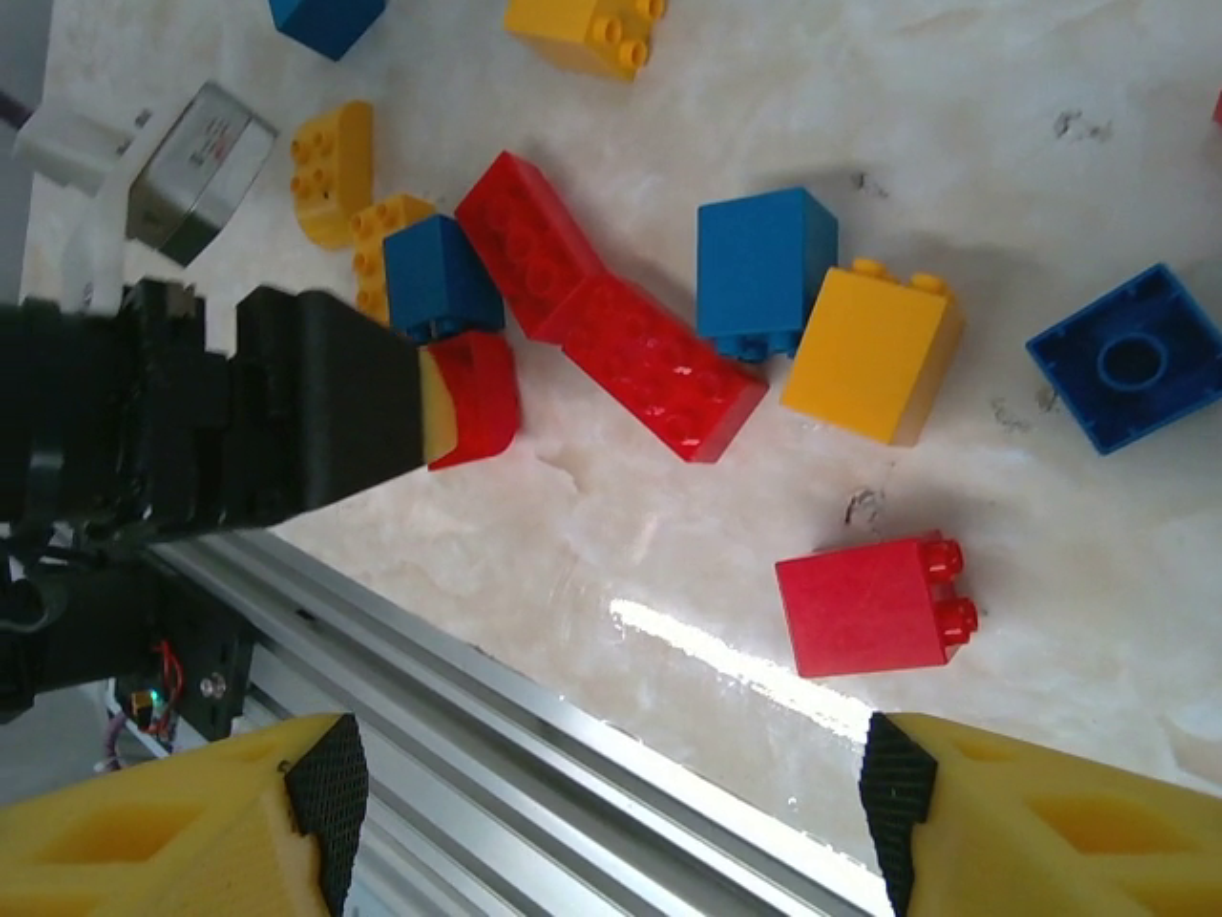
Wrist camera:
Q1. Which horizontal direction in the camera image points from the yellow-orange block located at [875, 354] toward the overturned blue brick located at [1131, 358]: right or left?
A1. Right.

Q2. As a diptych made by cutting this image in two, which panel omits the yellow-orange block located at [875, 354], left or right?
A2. Left.

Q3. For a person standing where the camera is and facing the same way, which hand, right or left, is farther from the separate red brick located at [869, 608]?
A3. Left.

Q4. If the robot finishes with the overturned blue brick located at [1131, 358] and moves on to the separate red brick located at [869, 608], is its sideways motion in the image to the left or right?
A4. Left.

